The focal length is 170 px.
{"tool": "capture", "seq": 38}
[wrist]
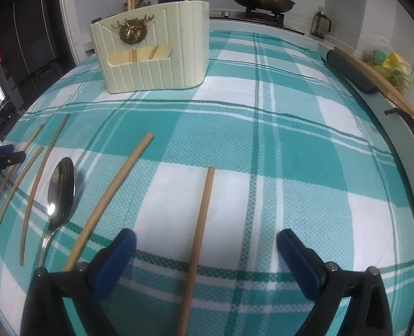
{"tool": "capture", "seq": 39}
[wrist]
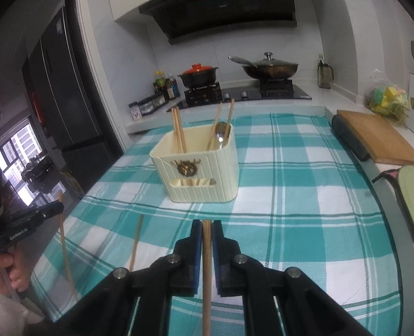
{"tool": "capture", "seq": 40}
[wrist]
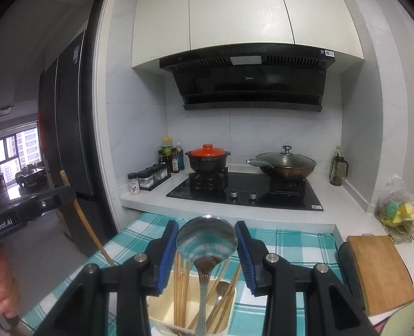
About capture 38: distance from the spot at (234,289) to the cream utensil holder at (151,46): 25.1 centimetres
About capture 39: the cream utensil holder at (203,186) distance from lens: 33.5 centimetres
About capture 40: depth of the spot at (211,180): 91.5 centimetres
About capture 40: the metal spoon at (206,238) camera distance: 10.5 centimetres
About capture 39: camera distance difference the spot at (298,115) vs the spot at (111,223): 25.4 centimetres
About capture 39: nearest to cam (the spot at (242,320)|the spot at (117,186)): The spot at (242,320)
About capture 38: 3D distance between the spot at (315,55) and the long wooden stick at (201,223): 64.9 centimetres
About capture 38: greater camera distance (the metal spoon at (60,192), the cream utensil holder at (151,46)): The cream utensil holder
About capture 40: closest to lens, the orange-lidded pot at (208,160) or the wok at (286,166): The wok
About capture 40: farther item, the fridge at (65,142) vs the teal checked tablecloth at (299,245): The fridge
